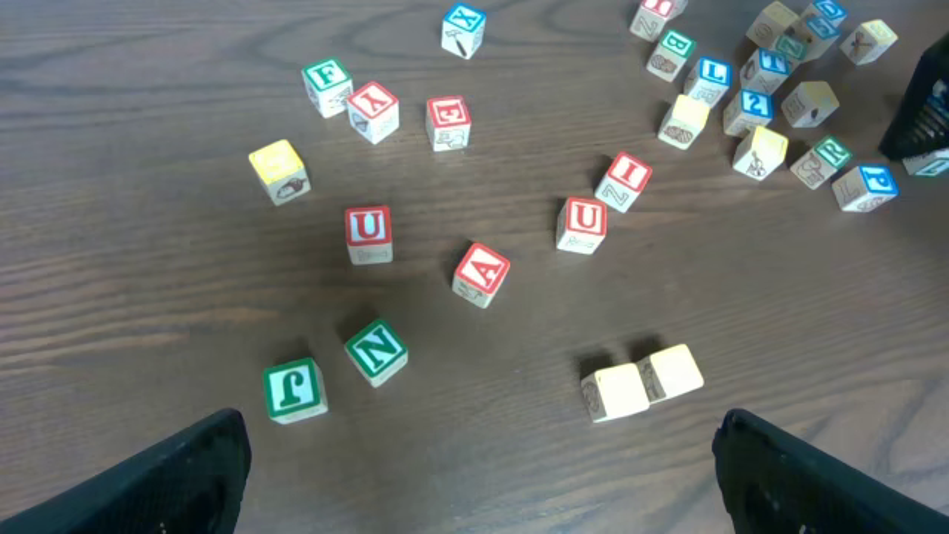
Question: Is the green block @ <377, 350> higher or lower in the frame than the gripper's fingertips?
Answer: higher

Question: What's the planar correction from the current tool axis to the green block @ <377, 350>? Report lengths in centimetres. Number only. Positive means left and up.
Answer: 6.2, -10.6

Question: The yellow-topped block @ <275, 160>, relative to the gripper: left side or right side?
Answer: left

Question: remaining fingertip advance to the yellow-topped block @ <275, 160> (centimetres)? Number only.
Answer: 27.3

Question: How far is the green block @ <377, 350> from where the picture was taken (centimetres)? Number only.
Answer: 30.0

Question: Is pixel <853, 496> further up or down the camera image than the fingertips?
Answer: down

